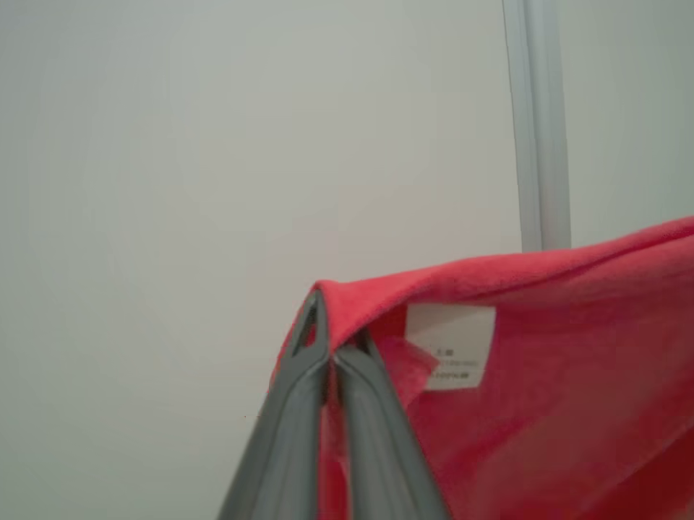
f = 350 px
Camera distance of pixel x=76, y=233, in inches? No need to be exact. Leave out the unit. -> 12
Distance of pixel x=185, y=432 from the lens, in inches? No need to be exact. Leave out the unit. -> 13
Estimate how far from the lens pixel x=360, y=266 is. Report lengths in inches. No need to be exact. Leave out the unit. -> 15
